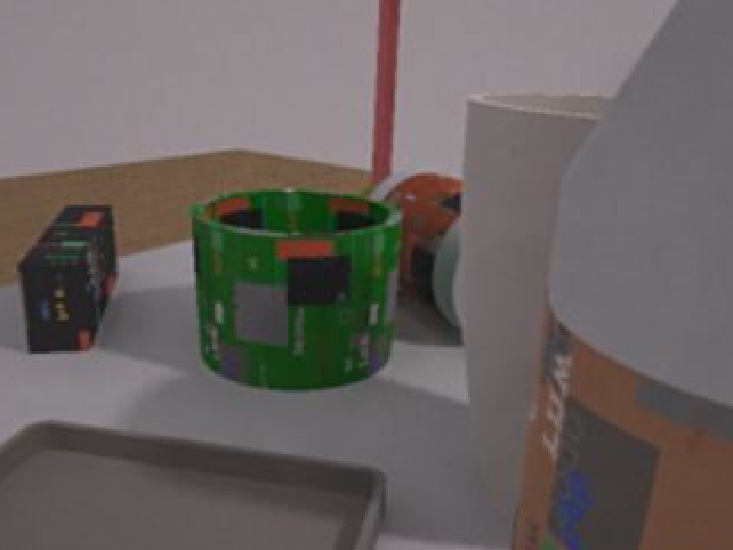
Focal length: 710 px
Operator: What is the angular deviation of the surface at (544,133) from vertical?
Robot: 1 deg
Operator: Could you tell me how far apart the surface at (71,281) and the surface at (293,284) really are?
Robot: 8.8 centimetres
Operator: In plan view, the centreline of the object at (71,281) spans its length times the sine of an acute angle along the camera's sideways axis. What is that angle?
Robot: 13 deg
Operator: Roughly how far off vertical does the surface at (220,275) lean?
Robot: 1 deg
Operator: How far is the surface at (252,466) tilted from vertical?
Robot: 3 deg
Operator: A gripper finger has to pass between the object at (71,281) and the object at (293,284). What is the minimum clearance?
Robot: 4.0 centimetres
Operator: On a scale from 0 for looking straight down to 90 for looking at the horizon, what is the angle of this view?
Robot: 72 deg
